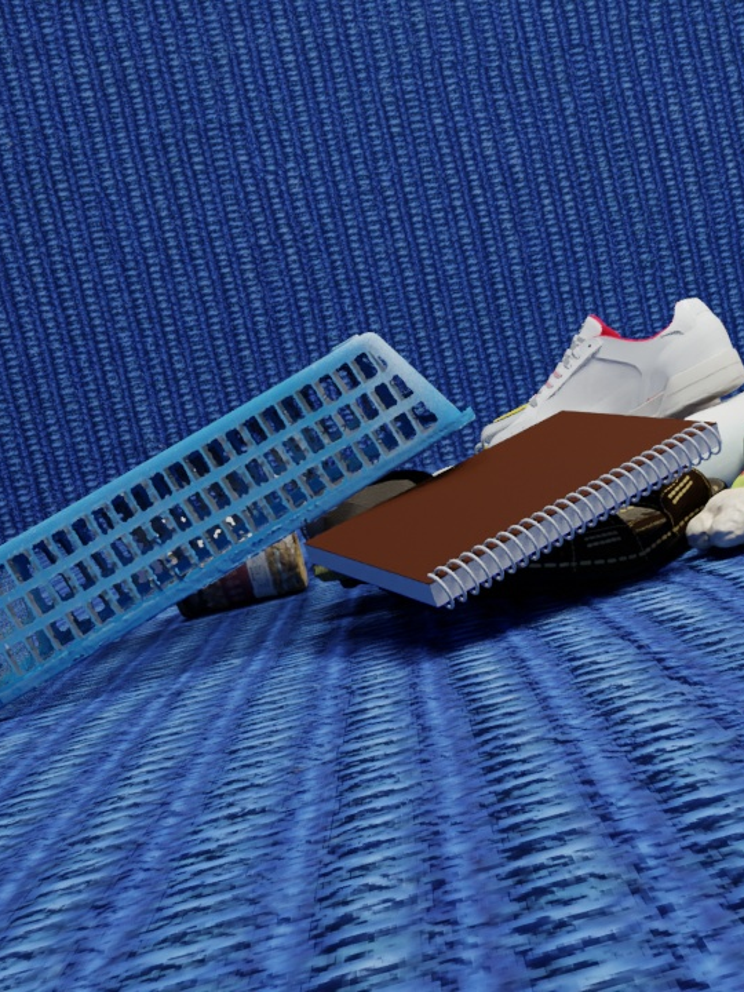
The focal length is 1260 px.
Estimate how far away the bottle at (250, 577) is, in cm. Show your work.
Opposite edges: (183, 616), (300, 548)
Physical span across the view ≈ 11.5 cm
Span in the image = √((300 - 183)² + (616 - 548)²) = 135 px
Distance from the camera = focal length × physical span / span in the image = 1260 × 11.5 / 135 = 107.3 cm
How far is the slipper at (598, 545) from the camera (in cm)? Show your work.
Opposite edges: (485, 596), (703, 474)
Physical span across the view ≈ 16.2 cm
Span in the image = √((703 - 485)² + (596 - 474)²) = 250 px
Distance from the camera = focal length × physical span / span in the image = 1260 × 16.2 / 250 = 81.6 cm
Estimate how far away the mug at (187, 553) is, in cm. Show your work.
Opposite edges: (126, 552), (252, 552)
Physical span across the view ≈ 12.1 cm
Span in the image = 252 - 126 = 126 px
Distance from the camera = focal length × physical span / span in the image = 1260 × 12.1 / 126 = 121.0 cm
